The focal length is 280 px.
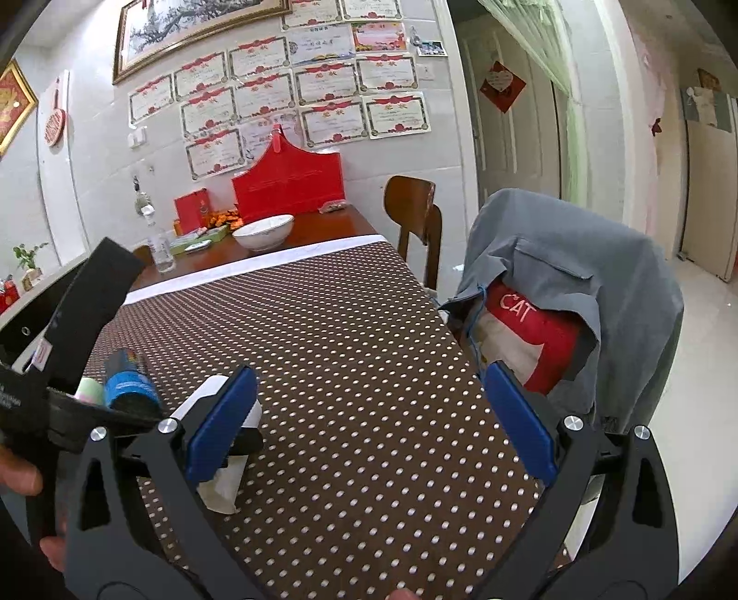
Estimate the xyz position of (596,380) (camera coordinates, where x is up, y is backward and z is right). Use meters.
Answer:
(-0.115, -0.253, 0.276)

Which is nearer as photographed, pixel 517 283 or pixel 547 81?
pixel 517 283

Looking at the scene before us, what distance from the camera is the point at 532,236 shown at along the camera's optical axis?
45.6 cm

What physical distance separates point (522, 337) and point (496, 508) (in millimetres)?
362

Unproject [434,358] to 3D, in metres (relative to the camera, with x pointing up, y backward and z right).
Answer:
(-0.069, -0.262, 0.062)

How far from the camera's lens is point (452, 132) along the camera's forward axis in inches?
46.19

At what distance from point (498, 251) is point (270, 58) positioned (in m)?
1.208

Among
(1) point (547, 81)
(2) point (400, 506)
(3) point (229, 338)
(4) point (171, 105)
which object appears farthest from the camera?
(1) point (547, 81)

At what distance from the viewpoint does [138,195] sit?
3.300 feet

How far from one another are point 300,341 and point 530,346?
362 millimetres

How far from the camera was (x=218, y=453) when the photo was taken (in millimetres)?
72

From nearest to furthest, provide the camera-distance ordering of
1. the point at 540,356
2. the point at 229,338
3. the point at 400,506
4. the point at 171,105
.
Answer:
the point at 400,506 < the point at 229,338 < the point at 540,356 < the point at 171,105

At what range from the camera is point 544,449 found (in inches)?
2.42

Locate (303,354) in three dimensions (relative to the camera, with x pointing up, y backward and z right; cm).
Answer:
(-7.4, -29.8, -7.2)

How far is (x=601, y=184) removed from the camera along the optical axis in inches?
50.70

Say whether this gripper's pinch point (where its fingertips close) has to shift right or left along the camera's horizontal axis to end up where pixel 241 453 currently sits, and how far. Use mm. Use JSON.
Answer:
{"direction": "left", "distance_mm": 82}

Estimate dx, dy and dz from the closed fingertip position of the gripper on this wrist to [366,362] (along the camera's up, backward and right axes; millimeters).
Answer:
(-39, -145, -5)

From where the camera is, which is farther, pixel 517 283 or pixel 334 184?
pixel 334 184

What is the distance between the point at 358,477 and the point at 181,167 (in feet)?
4.539

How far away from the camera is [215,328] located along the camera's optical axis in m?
0.373

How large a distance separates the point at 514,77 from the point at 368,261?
198.0 centimetres

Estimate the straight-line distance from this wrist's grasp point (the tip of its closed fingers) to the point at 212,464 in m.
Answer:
0.083

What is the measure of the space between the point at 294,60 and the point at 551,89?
157.6 centimetres

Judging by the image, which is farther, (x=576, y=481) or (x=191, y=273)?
(x=191, y=273)

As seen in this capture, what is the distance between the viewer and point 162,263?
0.722 metres

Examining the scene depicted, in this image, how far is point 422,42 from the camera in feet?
3.134

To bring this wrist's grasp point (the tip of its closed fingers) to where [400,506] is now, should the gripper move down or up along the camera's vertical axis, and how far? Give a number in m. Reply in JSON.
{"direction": "down", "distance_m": 0.103}
